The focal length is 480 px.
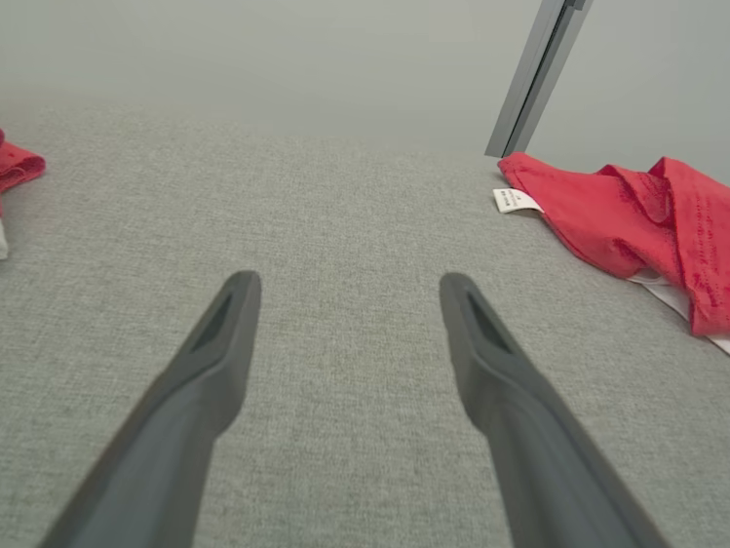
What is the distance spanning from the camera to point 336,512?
0.161 metres

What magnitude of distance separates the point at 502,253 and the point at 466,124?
47.6 centimetres

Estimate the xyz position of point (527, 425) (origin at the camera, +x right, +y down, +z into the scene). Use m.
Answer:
(0.024, 0.022, 0.070)

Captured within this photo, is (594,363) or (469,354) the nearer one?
(469,354)

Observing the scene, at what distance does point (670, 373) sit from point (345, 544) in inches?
7.04

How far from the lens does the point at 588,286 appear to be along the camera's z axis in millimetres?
276

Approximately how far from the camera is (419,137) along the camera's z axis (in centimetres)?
72.0

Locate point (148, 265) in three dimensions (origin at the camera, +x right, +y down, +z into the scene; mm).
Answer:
(-103, -4, 227)

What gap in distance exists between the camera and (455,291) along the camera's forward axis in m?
0.097

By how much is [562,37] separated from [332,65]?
321mm

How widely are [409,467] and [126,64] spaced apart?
69.3 cm

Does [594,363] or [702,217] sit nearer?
[594,363]

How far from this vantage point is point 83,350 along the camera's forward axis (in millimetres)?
187

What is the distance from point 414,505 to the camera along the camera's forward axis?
16.7 cm

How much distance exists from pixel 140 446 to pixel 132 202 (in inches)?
8.96

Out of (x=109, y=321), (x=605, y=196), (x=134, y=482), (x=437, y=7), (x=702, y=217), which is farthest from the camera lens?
(x=437, y=7)

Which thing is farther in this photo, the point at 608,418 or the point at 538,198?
the point at 538,198

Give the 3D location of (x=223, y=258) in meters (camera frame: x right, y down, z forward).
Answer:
(-0.071, -0.008, 0.239)

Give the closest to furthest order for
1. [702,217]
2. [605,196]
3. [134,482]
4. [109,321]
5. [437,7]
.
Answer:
[134,482], [109,321], [702,217], [605,196], [437,7]

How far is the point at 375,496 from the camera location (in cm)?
16.7

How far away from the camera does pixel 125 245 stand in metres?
0.235

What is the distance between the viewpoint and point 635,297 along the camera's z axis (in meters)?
0.276
